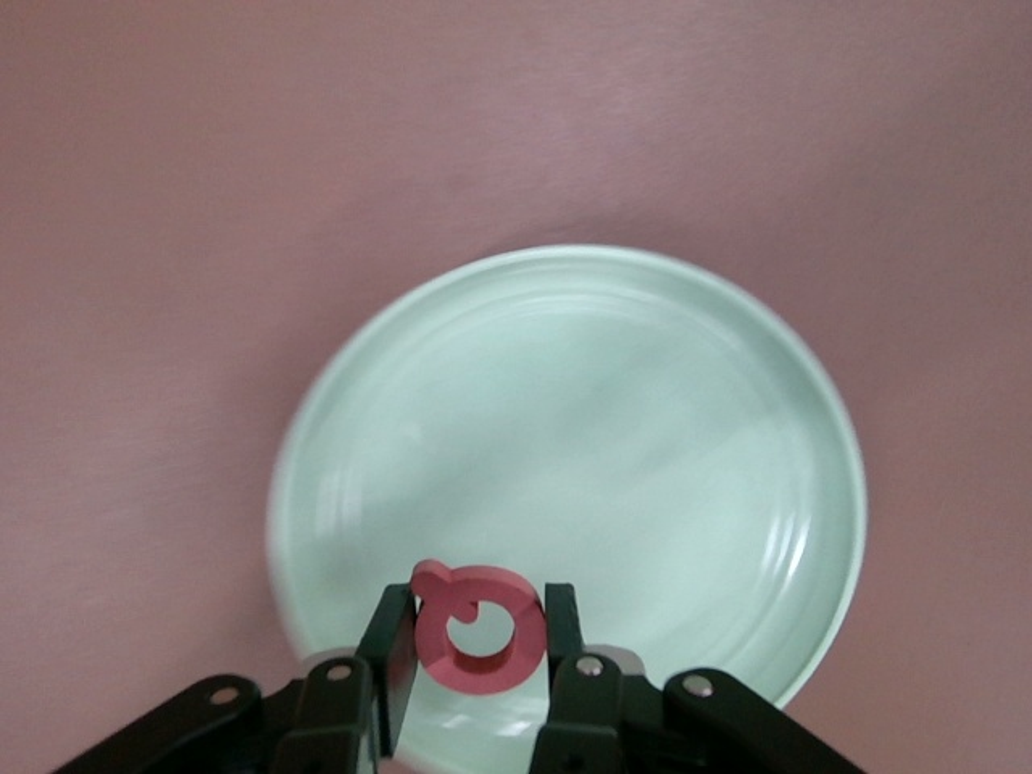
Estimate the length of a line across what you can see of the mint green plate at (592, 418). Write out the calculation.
True span ≈ 18.8 cm
Opposite edges: (288, 434), (862, 492)
Span in the image = √((862 − 288)² + (492 − 434)²) = 577 px
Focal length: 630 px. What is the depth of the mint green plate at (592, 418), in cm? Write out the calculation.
Distance = focal length × true span / span in the image = 630 × 18.8 / 577 = 20.5 cm
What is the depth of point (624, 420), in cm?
22.2
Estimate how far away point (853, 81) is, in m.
0.204
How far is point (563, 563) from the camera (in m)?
0.233
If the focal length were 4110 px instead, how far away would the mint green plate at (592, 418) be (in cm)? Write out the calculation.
Distance = focal length × true span / span in the image = 4110 × 18.8 / 577 = 133.9 cm
